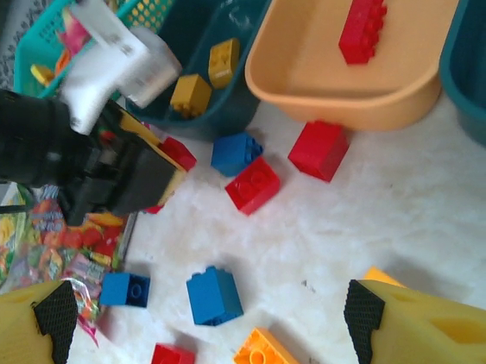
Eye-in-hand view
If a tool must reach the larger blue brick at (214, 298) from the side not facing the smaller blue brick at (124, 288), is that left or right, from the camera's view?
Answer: Right
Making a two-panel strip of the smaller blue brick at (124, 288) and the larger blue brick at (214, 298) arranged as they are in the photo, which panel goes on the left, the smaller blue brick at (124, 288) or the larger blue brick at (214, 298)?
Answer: The smaller blue brick
